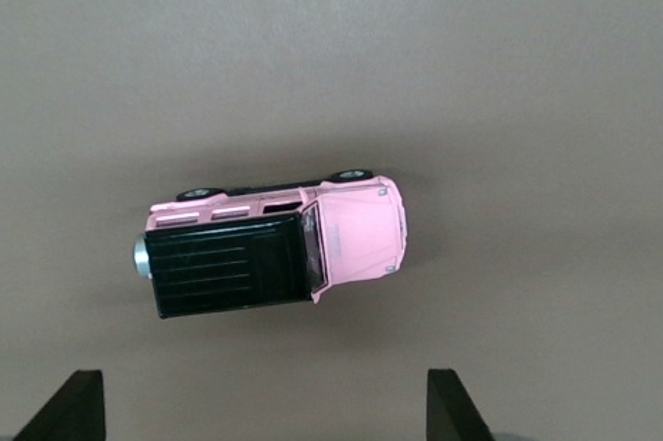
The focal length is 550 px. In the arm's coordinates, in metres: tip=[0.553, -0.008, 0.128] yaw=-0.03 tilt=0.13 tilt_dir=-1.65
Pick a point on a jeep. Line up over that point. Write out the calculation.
Jeep: pixel (276, 246)
Spot straight below the gripper: (279, 265)
Offset right in the picture ≈ -0.001 m
Offset up in the picture ≈ 0.009 m
Picture right, in the arm's axes = (cos(yaw), sin(yaw)) = (cos(-0.03), sin(-0.03)) = (1.000, -0.030)
Picture up, in the arm's axes = (-sin(yaw), cos(yaw)) = (0.030, 1.000)
Move = offset right × picture right + offset up × picture up = -0.001 × (1.000, -0.030) + 0.009 × (0.030, 1.000) = (-0.001, 0.009) m
Target = tip + move = (0.553, -0.008) + (-0.001, 0.009) = (0.552, 0.001) m
Length of the move = √((-0.001)² + 0.009²) = 0.009 m
Lined up before moving (within 0.02 m)? 0.009 < 0.02, so yes
